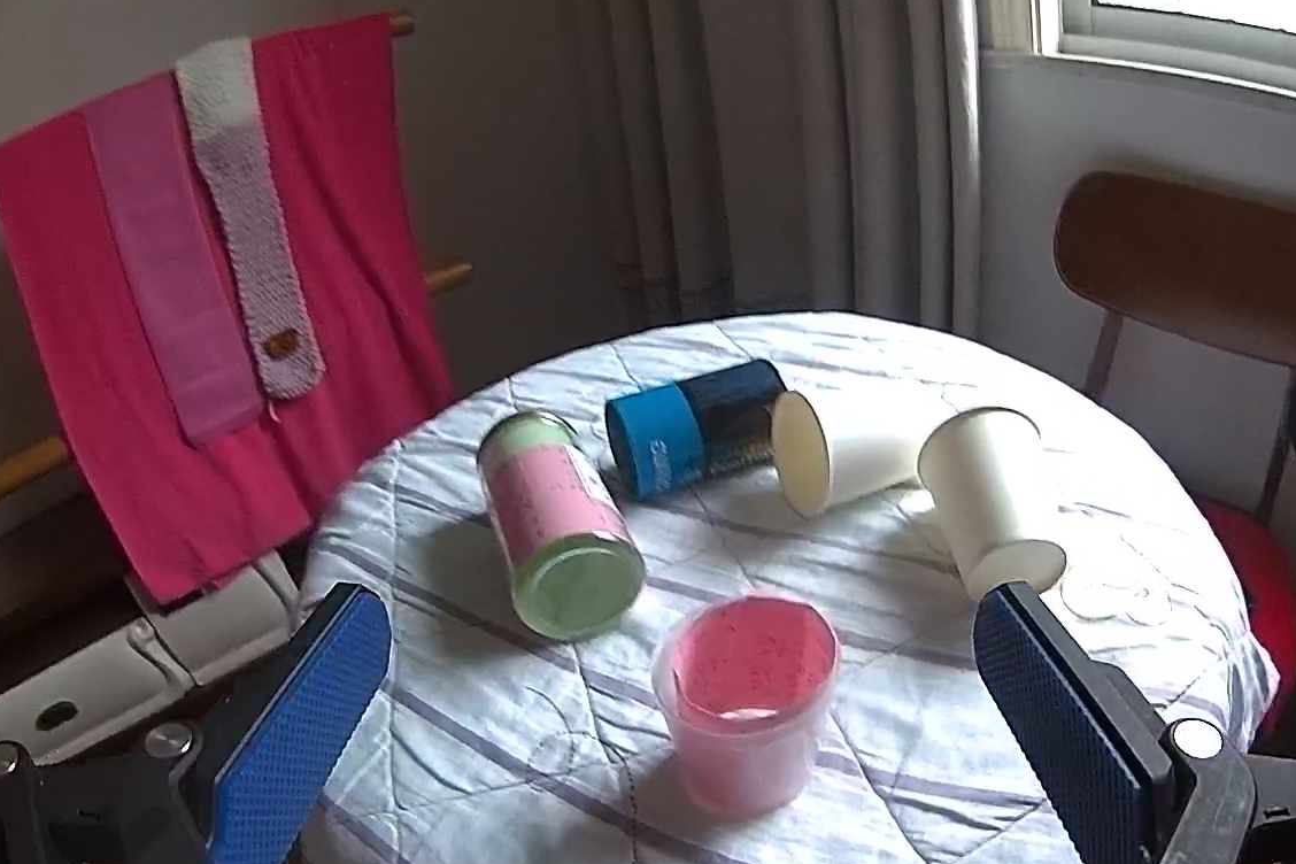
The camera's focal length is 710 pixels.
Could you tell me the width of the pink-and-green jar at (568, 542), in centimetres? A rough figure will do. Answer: Just about 6 centimetres.
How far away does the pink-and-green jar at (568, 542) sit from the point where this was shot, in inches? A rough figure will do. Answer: 12 inches.
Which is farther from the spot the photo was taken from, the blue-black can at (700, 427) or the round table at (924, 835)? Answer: The more distant is the blue-black can.
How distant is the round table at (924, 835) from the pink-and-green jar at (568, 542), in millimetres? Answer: They're about 199 millimetres apart.
